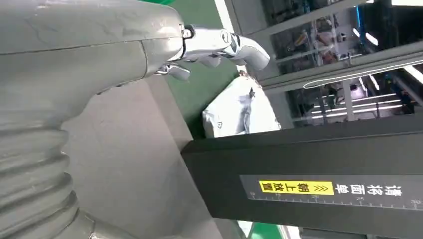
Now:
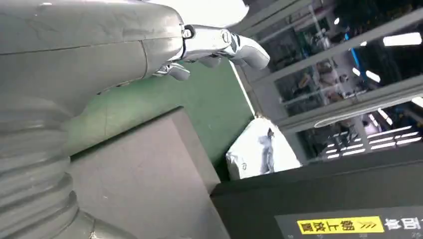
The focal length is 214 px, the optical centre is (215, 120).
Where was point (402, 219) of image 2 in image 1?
[351, 185]
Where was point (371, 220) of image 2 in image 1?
[324, 184]
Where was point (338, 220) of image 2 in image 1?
[296, 183]
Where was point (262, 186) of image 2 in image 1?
[230, 147]
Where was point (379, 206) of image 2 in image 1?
[333, 174]
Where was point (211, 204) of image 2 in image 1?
[181, 160]
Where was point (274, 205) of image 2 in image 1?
[240, 165]
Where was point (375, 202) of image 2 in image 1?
[330, 169]
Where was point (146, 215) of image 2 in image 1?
[110, 170]
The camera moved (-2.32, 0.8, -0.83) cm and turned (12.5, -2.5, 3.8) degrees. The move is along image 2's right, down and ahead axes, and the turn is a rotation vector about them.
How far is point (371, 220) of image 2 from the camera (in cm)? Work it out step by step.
In image 1: (324, 184)
Lens distortion: small
With the camera's turn undone = (324, 184) rotated by (-12.5, 2.5, -3.8) degrees = (353, 233)
Parallax in x = 353 - 371 = -18 px
Pixels from centre = 353 - 215 = 138 px
Depth = (focal length * move right - pixels from centre * move ahead) / parallax = (214 * (-2.32) - 138 * (-0.83)) / (-18) = (-496.48 - (-114.54)) / (-18) = -381.94 / (-18) = 21.2 cm
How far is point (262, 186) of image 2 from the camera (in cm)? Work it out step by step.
In image 1: (230, 147)
Lens distortion: small
With the camera's turn undone = (230, 147) rotated by (-12.5, 2.5, -3.8) degrees = (244, 195)
Parallax in x = 244 - 262 = -18 px
Pixels from centre = 244 - 215 = 29 px
Depth = (focal length * move right - pixels from centre * move ahead) / parallax = (214 * (-2.32) - 29 * (-0.83)) / (-18) = (-496.48 - (-24.07)) / (-18) = -472.41 / (-18) = 26.2 cm
